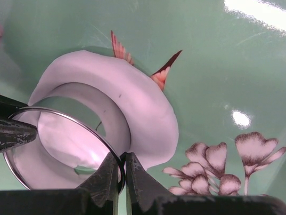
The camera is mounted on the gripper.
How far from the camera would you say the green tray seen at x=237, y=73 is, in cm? 13.2 cm
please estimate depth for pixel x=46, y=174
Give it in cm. 16.9 cm
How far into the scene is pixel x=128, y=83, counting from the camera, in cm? 13.6 cm
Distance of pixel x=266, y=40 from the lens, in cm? 12.2 cm
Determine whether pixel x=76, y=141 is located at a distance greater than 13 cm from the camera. yes
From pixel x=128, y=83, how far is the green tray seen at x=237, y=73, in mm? 61 mm
